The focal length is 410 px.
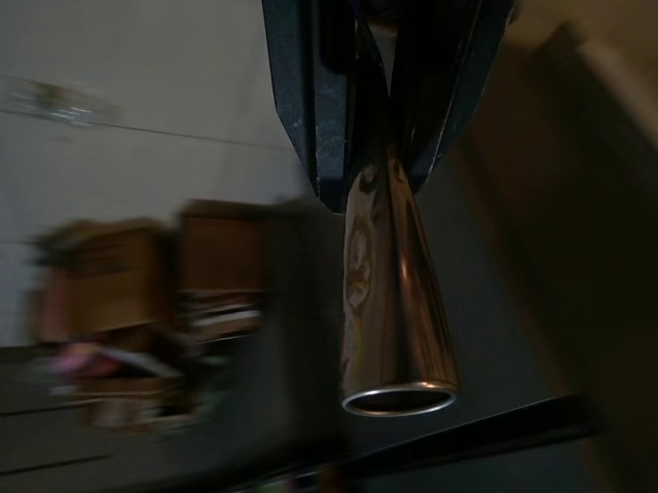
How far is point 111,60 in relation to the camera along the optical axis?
34.41 inches

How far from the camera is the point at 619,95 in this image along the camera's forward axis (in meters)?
0.874

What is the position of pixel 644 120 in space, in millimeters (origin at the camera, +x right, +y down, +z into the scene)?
(665, -290, 861)

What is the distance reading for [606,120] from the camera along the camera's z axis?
90.1cm

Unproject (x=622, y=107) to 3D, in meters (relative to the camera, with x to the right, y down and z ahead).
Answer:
(0.629, -0.324, 0.874)

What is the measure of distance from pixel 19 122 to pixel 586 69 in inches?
51.87

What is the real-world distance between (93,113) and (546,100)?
3.377 feet

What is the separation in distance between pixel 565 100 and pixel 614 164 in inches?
7.36

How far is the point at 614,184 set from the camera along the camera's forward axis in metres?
0.829

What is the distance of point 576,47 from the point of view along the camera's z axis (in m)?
0.945

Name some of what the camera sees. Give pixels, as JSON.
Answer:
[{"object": "shiny metal broom handle", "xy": [386, 298]}]

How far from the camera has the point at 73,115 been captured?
945mm

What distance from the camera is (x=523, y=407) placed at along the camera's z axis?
49.3 cm

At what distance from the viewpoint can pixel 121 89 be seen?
931 millimetres
